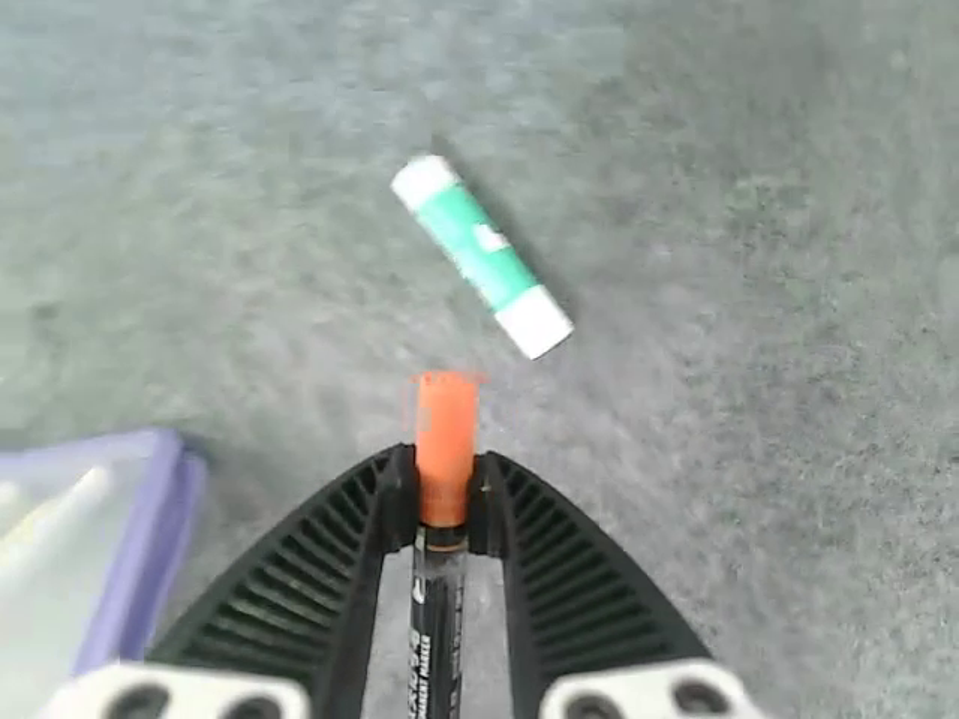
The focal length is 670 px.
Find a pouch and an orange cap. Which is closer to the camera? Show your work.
Pouch: pixel (90, 554), depth ~ 28.3 cm
Orange cap: pixel (444, 427), depth ~ 12.3 cm
Depths: 12.3 < 28.3
Closer to the camera: orange cap
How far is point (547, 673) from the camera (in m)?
0.082
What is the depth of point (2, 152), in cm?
27.2
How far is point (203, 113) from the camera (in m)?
0.265
